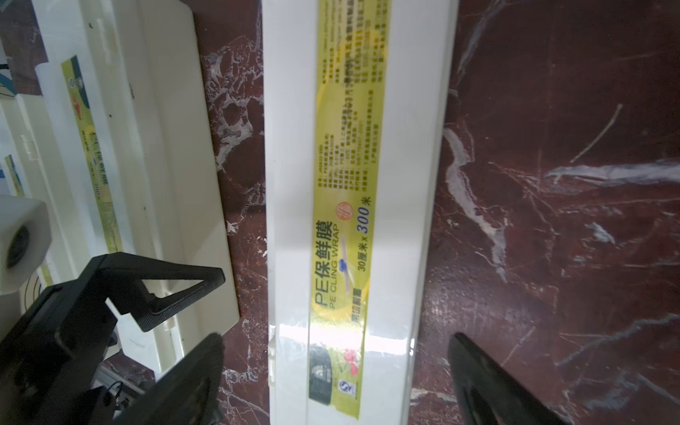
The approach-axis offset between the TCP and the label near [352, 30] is 5.4 centimeters.
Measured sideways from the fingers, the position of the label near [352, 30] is 0.6 centimeters right.
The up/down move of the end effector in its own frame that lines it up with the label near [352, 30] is 10.5 centimeters up.
